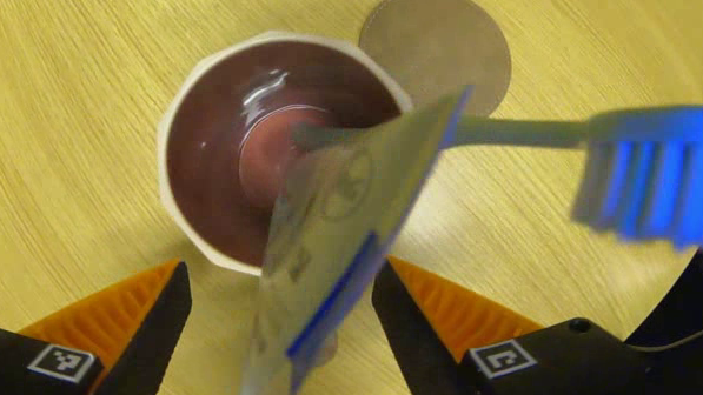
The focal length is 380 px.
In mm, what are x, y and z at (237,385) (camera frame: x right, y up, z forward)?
(-64, -141, 207)

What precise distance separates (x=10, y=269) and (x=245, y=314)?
17.7cm

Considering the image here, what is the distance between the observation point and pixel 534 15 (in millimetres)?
209

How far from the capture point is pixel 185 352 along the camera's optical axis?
0.657ft

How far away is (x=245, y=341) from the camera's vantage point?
0.204m

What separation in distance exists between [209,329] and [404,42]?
8.78 inches

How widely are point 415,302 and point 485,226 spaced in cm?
10.8

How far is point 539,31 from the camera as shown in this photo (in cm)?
21.1

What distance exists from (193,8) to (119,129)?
0.321 ft

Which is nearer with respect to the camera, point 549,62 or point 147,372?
point 147,372

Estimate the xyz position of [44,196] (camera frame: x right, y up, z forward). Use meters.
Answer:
(-0.194, -0.011, 0.184)

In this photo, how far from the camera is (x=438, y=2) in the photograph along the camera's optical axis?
0.661ft

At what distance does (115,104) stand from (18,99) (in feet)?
0.299

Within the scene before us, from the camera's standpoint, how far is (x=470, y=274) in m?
0.214

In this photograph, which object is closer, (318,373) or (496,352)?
(496,352)

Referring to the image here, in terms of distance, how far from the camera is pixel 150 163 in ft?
0.629

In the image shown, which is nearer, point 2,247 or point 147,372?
point 147,372

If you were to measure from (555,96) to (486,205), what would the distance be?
9.3 cm

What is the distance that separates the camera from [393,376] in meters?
0.220

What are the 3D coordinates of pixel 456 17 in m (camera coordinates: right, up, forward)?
(0.070, 0.122, 0.203)

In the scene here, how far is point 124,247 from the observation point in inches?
7.56
